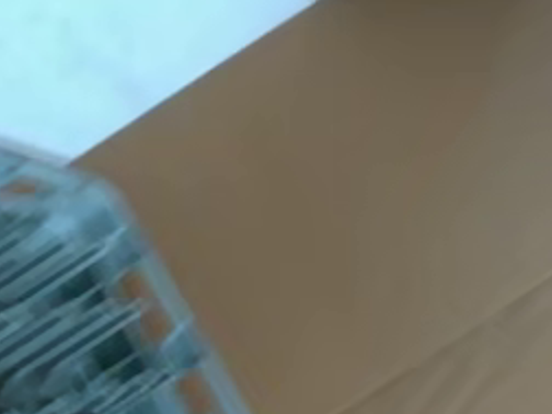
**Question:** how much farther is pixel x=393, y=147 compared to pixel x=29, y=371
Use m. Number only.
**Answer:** 0.285

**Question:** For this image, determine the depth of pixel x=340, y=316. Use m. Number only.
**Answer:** 0.780

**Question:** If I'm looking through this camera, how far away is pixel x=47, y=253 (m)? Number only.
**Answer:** 0.566

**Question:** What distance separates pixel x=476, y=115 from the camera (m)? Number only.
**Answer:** 0.762

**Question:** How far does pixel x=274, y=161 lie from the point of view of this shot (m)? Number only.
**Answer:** 0.809

